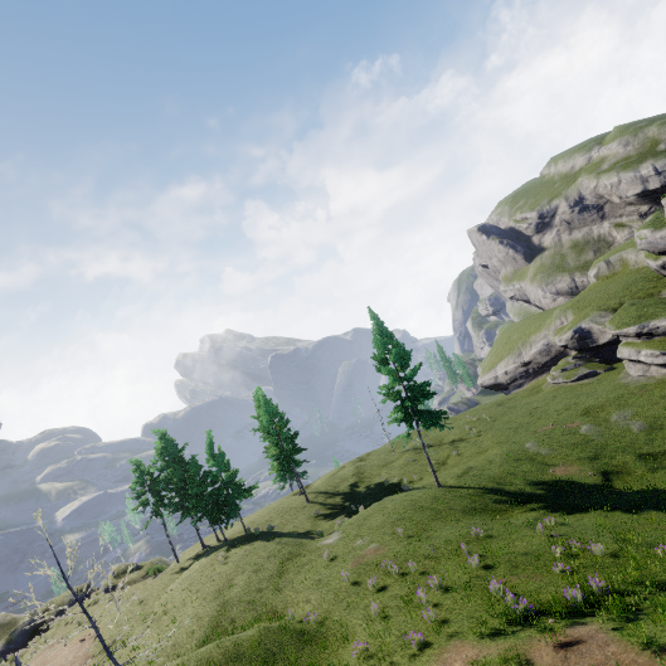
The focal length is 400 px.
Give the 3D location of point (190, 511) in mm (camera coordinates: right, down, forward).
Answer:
(-13995, 17383, 38490)

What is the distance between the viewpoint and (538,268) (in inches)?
2822

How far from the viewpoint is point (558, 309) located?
5564 cm

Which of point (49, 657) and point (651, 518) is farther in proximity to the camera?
point (49, 657)

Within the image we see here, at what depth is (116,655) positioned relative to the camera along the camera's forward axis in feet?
84.8

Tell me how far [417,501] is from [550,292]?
49.6 metres

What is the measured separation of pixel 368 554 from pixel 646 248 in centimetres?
4080

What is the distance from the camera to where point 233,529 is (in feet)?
157

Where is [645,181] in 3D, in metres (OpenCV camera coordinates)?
(42.58, -20.78, 58.24)

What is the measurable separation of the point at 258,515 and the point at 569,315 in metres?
46.1

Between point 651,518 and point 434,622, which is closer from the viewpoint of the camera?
point 434,622

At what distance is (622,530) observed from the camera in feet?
70.7

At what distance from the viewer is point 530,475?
104 ft

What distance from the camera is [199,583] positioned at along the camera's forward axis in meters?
29.6

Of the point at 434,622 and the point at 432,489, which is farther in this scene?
the point at 432,489

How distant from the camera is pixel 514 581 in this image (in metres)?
18.6

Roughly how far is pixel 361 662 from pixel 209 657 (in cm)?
691

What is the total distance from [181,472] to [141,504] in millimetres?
6378

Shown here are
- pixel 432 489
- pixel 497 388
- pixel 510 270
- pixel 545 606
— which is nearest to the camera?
pixel 545 606

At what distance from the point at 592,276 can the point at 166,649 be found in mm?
61996

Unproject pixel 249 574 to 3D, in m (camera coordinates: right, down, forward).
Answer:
(-5.93, 16.85, 27.95)

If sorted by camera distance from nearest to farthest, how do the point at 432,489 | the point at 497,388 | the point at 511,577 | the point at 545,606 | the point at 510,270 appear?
the point at 545,606
the point at 511,577
the point at 432,489
the point at 497,388
the point at 510,270

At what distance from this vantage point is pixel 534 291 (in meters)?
70.6
